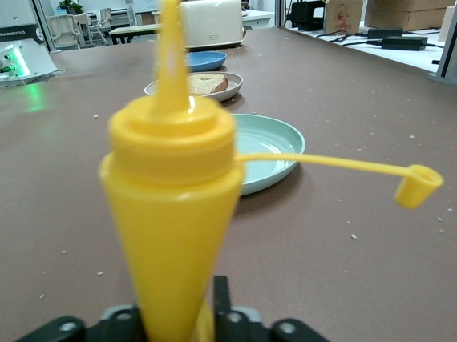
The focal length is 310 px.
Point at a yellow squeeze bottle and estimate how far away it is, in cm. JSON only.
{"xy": [172, 175], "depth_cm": 6.8}
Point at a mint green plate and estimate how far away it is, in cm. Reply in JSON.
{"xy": [260, 134], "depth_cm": 40.9}
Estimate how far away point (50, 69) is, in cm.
99.8
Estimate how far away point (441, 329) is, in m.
0.177
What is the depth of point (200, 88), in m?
0.607
